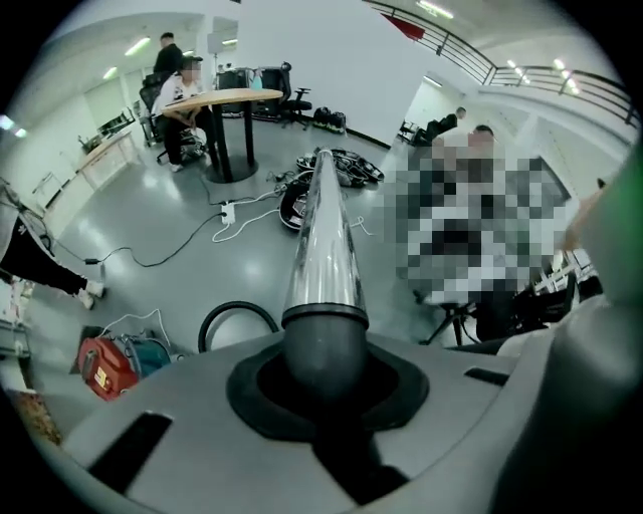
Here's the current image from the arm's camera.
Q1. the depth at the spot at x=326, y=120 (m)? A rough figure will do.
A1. 2.47 m.

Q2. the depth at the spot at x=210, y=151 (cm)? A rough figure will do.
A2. 123 cm.

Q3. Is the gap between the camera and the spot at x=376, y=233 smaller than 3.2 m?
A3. Yes.

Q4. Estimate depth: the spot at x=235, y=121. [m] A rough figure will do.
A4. 2.19 m.

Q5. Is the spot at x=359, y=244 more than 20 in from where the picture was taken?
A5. Yes.

